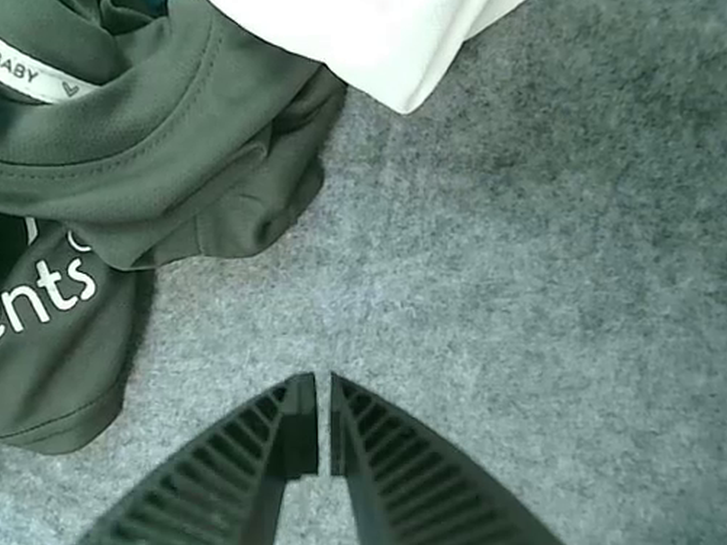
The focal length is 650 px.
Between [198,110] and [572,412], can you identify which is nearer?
[198,110]

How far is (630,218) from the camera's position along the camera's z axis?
0.228 metres

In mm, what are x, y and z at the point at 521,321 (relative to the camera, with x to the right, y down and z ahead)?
(57, 17, 236)

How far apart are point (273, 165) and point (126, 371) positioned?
0.104 m

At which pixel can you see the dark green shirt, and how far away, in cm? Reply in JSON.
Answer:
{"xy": [138, 148], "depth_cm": 19.8}

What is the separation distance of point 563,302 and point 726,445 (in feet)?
0.258

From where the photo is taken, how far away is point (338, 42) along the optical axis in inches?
6.62

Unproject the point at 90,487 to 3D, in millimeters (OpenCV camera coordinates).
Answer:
(-109, 86, 261)

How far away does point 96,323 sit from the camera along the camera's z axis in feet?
0.740

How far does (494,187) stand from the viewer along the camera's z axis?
22.9cm

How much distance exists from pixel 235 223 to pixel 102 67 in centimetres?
6.1

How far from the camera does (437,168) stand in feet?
0.751

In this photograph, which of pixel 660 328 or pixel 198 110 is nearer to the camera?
pixel 198 110

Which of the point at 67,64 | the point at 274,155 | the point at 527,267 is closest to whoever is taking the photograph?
the point at 67,64

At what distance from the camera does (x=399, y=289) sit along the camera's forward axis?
0.237 meters

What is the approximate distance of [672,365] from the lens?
23.5 centimetres

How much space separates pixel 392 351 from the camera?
24.1 centimetres

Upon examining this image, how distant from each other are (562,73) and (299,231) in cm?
10.4
